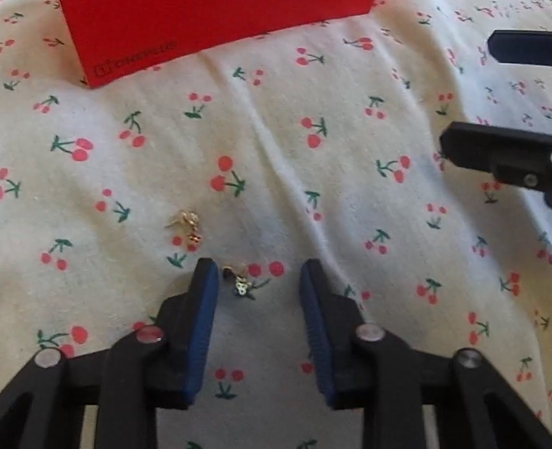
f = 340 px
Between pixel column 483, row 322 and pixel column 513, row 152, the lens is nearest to pixel column 513, row 152.
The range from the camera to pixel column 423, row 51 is 17 centimetres.
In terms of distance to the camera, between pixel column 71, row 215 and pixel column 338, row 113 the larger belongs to pixel column 338, row 113.
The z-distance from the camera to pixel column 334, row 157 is 14 centimetres.
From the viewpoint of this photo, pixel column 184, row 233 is 12 centimetres away.
